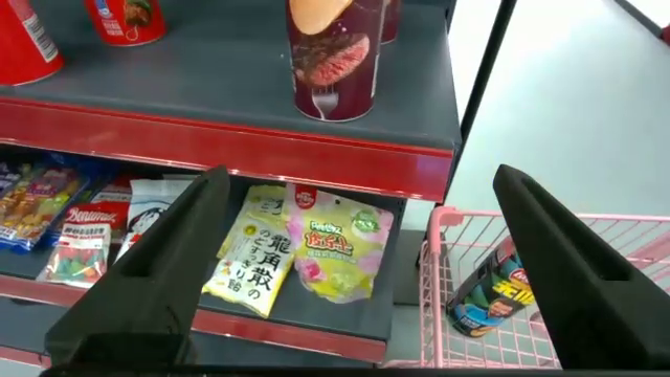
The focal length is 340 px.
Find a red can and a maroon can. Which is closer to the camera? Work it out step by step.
Red can: at (129, 22), depth ≈ 33.2 cm
Maroon can: at (333, 25), depth ≈ 20.1 cm
Depths: 20.1 < 33.2
Answer: maroon can
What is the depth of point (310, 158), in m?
0.257
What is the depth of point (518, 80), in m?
2.158
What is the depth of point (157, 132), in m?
0.266
